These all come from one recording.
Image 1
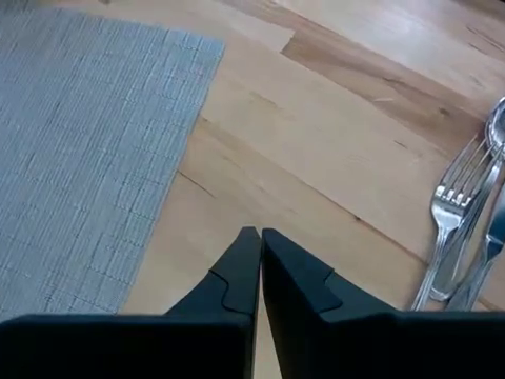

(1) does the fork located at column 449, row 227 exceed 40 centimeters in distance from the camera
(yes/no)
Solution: No.
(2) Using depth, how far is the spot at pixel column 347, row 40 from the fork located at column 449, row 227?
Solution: 18.7 centimeters.
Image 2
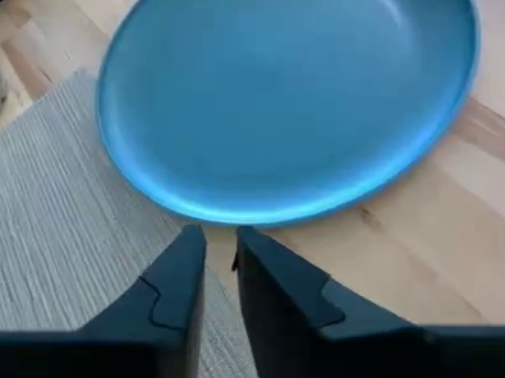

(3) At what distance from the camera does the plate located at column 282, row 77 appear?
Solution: 30.4 centimeters.
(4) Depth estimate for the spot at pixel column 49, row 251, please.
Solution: 29.3 centimeters.
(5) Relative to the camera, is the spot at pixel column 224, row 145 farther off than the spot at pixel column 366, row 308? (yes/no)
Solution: Yes.
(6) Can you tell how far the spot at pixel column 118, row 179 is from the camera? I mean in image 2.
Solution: 30.5 centimeters.
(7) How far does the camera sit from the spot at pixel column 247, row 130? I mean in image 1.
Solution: 30.4 centimeters.
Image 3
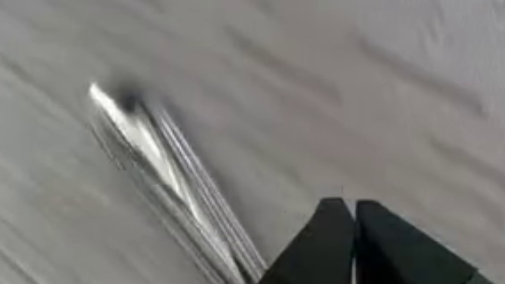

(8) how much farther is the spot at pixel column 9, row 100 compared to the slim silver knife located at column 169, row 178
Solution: 2.6 centimeters.
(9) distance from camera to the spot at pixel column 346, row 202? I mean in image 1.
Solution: 27.9 centimeters.
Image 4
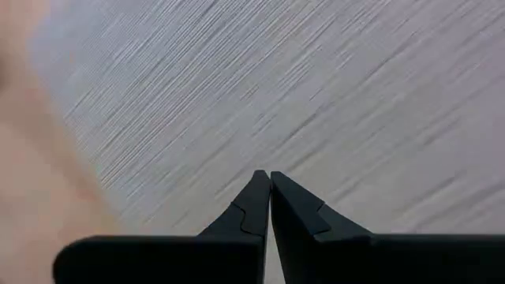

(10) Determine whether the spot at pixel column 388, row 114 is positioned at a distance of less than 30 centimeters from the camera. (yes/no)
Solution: Yes.
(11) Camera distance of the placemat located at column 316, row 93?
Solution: 14.7 centimeters.
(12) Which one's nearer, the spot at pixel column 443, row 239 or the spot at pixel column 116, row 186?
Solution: The spot at pixel column 443, row 239.
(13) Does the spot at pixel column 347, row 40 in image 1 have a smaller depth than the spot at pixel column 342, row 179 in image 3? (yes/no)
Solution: No.
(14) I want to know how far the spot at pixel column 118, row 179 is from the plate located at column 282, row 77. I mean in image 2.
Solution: 14.3 centimeters.
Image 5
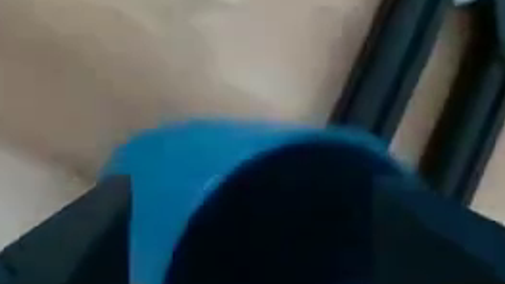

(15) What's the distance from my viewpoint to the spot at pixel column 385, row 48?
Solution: 27.8 centimeters.
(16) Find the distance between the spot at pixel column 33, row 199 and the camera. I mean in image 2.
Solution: 31.6 centimeters.
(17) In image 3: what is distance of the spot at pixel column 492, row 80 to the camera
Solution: 11.7 centimeters.
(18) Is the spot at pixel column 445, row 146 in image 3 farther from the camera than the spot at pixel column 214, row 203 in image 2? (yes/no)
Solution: No.
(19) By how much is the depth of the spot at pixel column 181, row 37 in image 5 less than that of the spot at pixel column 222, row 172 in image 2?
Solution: 5.0 centimeters.
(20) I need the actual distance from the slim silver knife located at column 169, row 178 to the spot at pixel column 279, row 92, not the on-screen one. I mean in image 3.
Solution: 3.6 centimeters.
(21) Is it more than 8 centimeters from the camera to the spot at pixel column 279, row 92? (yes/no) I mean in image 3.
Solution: Yes.
